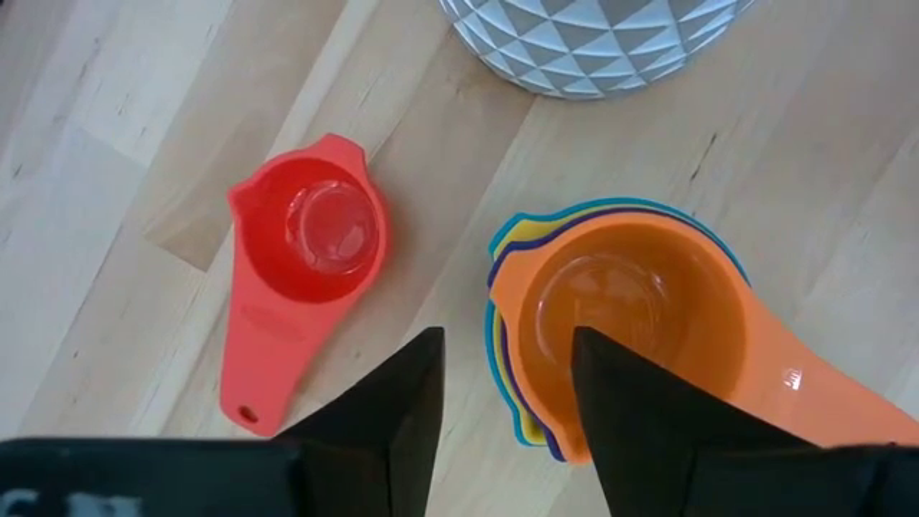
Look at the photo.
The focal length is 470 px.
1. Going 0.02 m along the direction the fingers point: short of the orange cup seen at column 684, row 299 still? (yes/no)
yes
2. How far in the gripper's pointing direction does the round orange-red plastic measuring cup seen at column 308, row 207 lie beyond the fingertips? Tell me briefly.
0.099 m along the approach axis.
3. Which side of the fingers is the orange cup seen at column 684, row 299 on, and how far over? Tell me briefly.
Approximately 0.062 m right.
